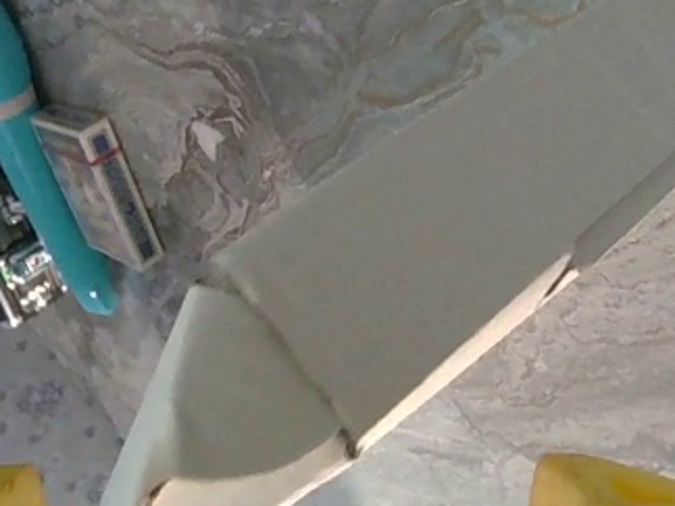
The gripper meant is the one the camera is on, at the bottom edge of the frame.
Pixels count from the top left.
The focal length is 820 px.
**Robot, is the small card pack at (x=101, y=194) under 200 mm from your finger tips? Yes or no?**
No.

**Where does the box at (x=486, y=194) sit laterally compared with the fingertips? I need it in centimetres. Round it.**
Right 3 cm.

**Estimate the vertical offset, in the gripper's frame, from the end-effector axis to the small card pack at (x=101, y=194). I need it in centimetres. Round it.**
Down 11 cm.

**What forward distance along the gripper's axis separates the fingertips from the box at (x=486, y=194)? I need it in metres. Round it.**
0.03 m.

